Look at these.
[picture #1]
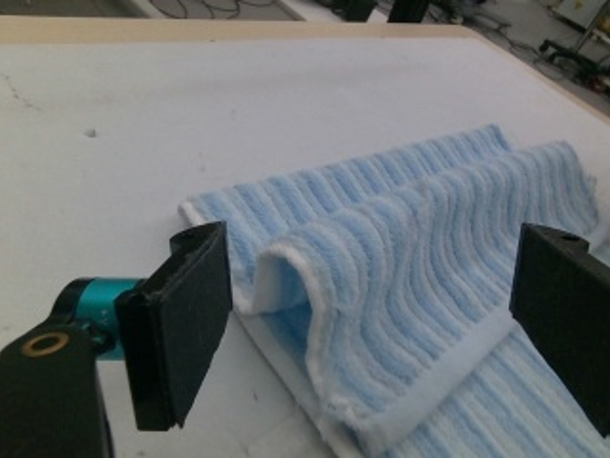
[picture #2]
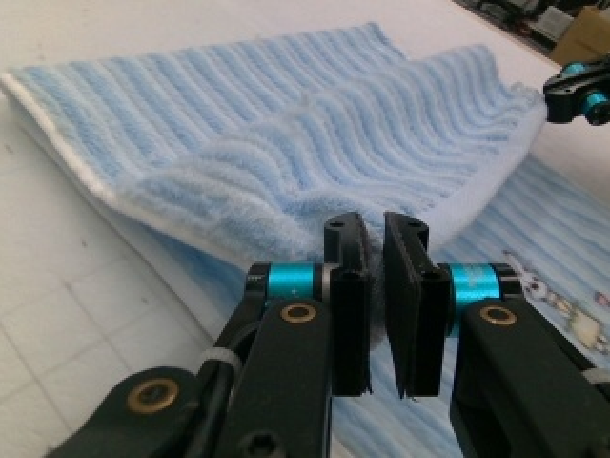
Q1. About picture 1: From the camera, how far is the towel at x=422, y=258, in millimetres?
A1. Roughly 188mm.

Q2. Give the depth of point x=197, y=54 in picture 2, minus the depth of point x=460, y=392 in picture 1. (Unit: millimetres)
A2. 57mm.

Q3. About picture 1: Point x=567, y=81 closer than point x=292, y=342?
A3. No.

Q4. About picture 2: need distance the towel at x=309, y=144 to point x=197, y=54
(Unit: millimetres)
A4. Roughly 97mm.

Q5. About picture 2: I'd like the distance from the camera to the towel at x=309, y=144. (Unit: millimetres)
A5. Roughly 178mm.

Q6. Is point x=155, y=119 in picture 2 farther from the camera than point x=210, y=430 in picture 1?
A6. Yes.

